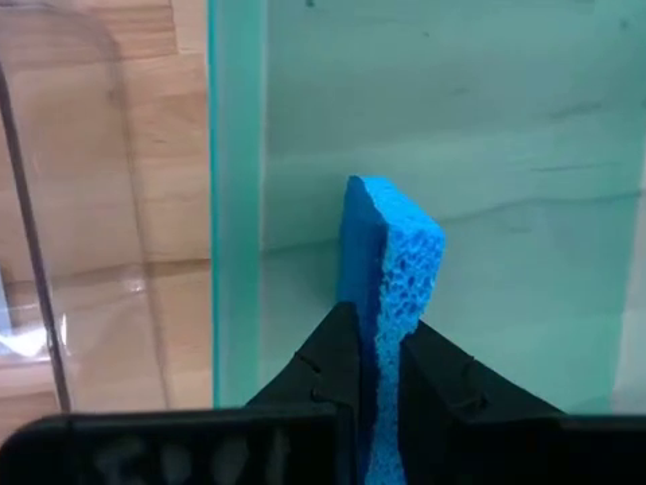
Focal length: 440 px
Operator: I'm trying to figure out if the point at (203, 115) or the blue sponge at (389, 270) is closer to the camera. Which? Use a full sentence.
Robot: Between the point at (203, 115) and the blue sponge at (389, 270), the lens is nearest to the blue sponge at (389, 270).
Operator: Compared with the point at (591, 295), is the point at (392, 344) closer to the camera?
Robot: Yes.
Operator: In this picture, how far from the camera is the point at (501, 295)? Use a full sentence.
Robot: The distance between the lens and the point at (501, 295) is 19.4 cm.
